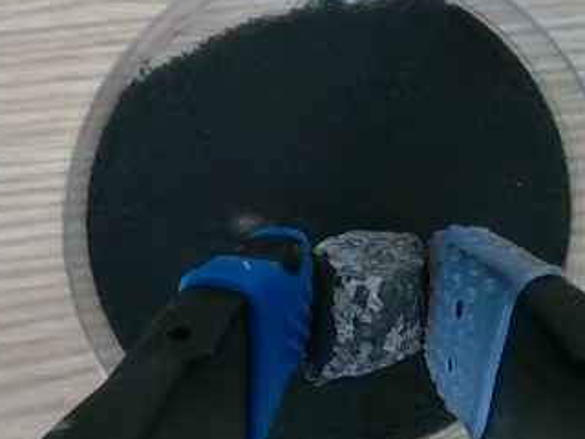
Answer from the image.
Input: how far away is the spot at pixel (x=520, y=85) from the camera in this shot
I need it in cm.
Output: It's 13.4 centimetres away.
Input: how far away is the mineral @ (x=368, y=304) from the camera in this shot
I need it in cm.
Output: It's 14.5 centimetres away.
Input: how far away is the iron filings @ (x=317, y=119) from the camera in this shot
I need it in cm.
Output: It's 13.0 centimetres away.
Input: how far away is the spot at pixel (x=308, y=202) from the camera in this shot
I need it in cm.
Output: It's 13.1 centimetres away.
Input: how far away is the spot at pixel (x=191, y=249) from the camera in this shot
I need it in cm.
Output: It's 13.0 centimetres away.
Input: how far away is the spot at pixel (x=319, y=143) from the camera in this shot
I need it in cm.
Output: It's 13.0 centimetres away.
